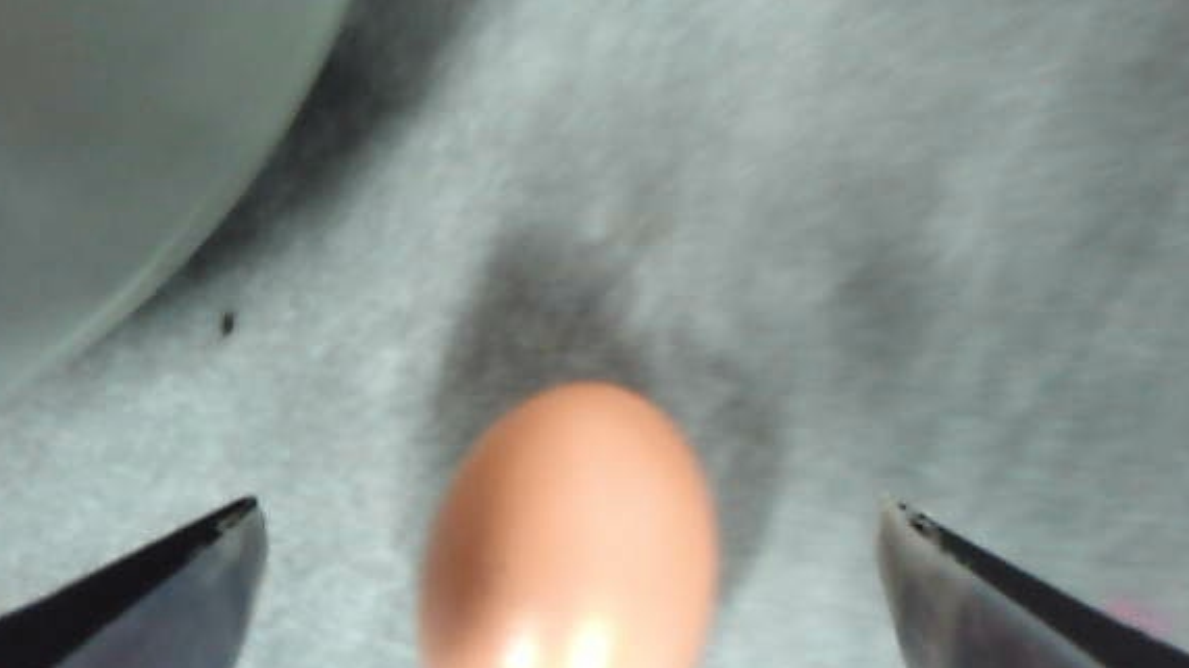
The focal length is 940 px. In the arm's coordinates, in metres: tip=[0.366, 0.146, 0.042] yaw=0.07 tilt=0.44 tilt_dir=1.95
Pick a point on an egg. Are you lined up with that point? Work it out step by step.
Egg: at (569, 558)
Spot straight below the gripper: (588, 523)
Gap right in the image ≈ -0.001 m
Gap up in the image ≈ -0.004 m
Image right, in the arm's axes = (cos(yaw), sin(yaw)) = (cos(0.07), sin(0.07)) = (0.998, 0.070)
Image up, in the arm's axes = (-sin(yaw), cos(yaw)) = (-0.070, 0.998)
Move = gap right × image right + gap up × image up = -0.001 × (0.998, 0.070) + (-0.004) × (-0.070, 0.998) = (-0.001, -0.004) m
Goal = tip + move = (0.366, 0.146) + (-0.001, -0.004) = (0.365, 0.142) m
Length of the move = √((-0.001)² + (-0.004)²) = 0.004 m
Lined up (within 0.02 m)? 0.004 < 0.02, so yes
